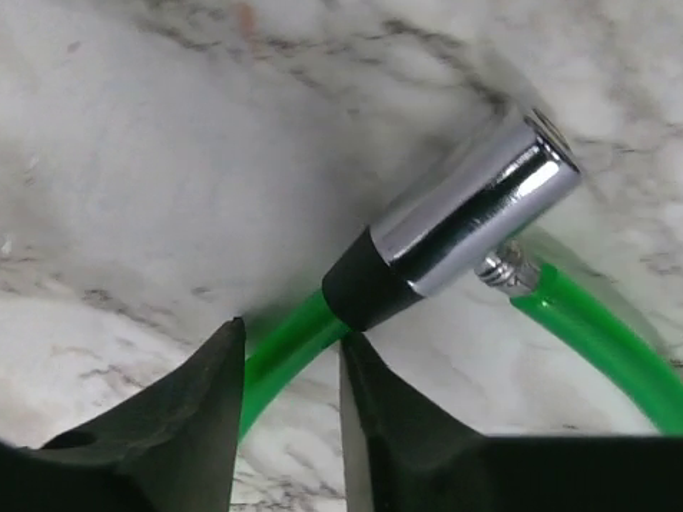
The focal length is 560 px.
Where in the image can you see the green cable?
[600,335]

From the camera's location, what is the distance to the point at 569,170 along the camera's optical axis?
0.11 metres

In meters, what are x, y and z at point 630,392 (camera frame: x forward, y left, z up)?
(0.148, -0.076, -0.036)

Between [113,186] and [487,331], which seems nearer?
[113,186]

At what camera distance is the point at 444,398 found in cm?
16.3

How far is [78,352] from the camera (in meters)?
0.16

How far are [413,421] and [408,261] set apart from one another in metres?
0.04

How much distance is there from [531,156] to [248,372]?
0.288 ft

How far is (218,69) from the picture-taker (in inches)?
4.56

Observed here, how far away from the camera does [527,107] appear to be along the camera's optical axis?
11.7 centimetres

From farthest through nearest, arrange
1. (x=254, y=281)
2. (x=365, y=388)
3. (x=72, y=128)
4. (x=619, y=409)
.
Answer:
1. (x=619, y=409)
2. (x=254, y=281)
3. (x=72, y=128)
4. (x=365, y=388)

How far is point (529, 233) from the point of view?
0.14 metres

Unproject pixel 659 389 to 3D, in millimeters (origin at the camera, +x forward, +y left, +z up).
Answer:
(146, -82, -34)

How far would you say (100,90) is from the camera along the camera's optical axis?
11.8cm

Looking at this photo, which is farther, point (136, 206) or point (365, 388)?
point (136, 206)

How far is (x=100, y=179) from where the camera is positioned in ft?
0.42

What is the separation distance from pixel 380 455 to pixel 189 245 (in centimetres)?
8.6
